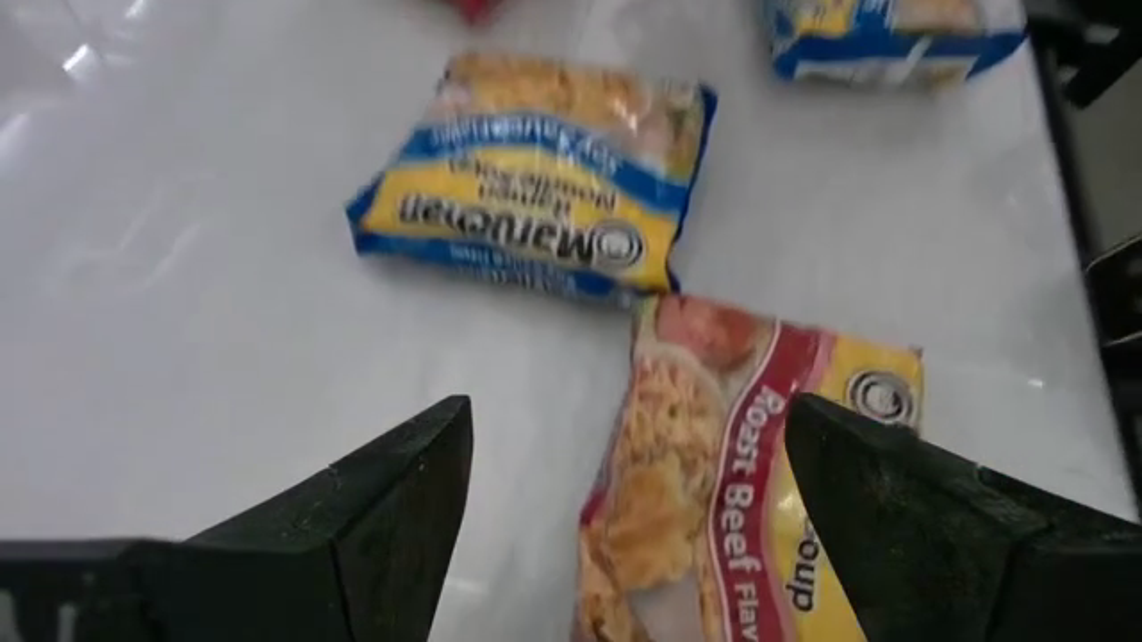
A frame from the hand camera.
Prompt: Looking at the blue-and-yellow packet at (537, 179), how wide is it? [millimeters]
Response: 118

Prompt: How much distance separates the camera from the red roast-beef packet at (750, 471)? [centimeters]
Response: 17.7

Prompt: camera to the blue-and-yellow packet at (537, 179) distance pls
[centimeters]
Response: 22.7

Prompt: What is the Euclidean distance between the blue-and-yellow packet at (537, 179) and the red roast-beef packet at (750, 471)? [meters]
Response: 0.133

